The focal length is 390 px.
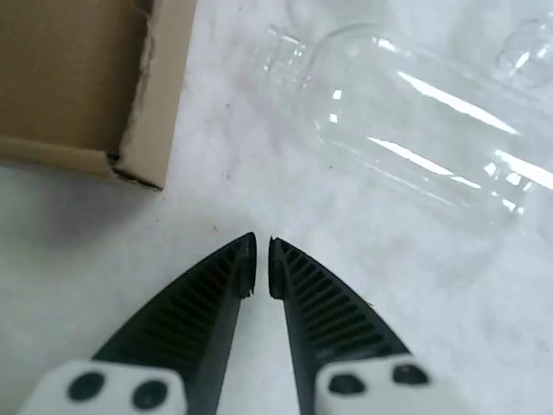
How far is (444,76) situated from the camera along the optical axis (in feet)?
0.573

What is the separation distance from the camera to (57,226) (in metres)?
0.163

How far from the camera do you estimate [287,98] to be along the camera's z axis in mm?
167

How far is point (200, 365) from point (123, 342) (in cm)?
1.9

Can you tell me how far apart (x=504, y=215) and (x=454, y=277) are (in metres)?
0.035

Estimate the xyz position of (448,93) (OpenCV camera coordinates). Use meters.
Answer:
(0.073, -0.051, 0.175)

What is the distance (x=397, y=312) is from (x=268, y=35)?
13.3 cm

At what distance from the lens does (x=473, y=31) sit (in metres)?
0.174

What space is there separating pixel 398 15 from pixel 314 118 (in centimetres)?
5.9

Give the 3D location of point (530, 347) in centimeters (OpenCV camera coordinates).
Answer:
(11.0, 6.3, 17.4)

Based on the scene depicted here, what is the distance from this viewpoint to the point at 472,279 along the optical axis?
6.84 inches

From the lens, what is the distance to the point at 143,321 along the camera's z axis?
9.3 cm

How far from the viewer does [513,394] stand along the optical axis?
17.2cm

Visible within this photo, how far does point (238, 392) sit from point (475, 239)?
0.123 meters

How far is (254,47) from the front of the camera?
169mm

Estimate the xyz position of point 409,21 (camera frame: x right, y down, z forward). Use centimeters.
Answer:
(5.5, -8.2, 17.2)

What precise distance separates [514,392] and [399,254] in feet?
0.261

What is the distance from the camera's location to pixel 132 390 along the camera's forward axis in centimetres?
6.8
